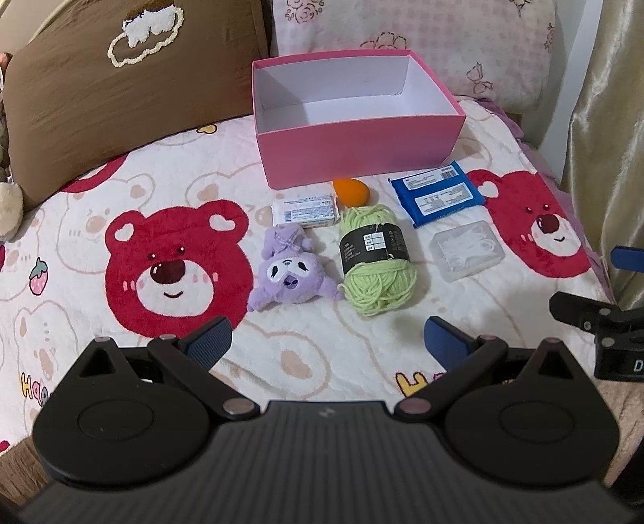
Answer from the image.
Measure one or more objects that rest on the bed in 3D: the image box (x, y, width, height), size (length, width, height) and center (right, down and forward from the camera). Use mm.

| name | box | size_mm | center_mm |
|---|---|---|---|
| purple plush toy | [248, 225, 96, 87] | [100, 93, 28] | [-36, 5, 346] |
| clear plastic box | [429, 221, 76, 61] | [99, 62, 20] | [187, -12, 352] |

